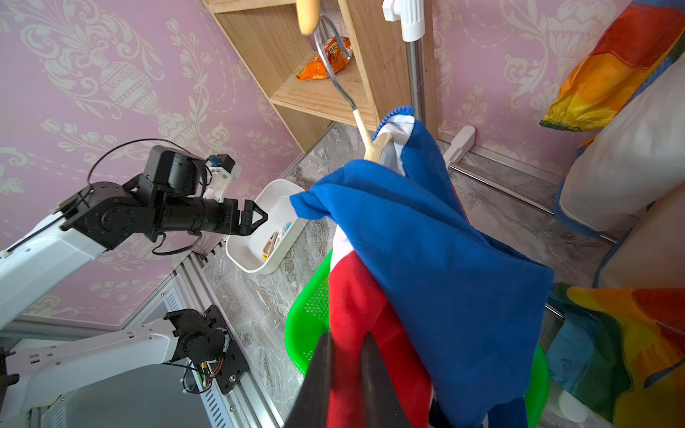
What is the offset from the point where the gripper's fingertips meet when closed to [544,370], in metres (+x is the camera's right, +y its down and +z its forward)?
(0.265, 0.147, 0.220)

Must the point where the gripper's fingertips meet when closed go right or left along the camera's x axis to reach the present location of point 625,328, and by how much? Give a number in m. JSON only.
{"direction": "right", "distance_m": 0.360}

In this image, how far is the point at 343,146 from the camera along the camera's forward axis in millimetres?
776

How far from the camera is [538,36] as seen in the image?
38.7cm

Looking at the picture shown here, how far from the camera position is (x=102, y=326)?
2.243 ft

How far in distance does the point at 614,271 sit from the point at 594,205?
0.100 metres

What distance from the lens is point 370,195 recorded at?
11.0 centimetres

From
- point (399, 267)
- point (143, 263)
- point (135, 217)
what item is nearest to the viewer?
point (399, 267)

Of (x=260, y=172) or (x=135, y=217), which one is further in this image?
(x=260, y=172)

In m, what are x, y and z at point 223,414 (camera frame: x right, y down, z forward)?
(-0.259, 0.411, 0.517)

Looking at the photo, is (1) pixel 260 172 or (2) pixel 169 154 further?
(1) pixel 260 172

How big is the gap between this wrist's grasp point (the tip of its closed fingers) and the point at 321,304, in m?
0.445

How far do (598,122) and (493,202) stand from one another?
0.212 m

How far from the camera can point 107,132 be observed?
51.2cm

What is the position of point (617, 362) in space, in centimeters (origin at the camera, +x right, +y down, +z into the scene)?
(36.9, 19.2, 32.2)

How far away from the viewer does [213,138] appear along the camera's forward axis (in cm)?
66.4

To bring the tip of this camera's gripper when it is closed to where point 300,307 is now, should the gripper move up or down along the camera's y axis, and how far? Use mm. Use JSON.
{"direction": "down", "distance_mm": 129}

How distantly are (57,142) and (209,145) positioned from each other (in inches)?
10.84

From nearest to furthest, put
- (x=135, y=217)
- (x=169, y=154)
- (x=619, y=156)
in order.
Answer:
(x=619, y=156) → (x=135, y=217) → (x=169, y=154)

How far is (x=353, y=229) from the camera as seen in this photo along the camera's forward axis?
4.08 inches

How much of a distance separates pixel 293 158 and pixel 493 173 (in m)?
0.633

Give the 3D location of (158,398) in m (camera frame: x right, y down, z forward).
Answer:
(-0.448, 0.425, 0.581)

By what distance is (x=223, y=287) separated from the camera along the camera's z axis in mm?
672

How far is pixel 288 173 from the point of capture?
0.860 m

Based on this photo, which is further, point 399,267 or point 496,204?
point 496,204

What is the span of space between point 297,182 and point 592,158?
654 mm

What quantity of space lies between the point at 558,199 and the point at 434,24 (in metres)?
0.388
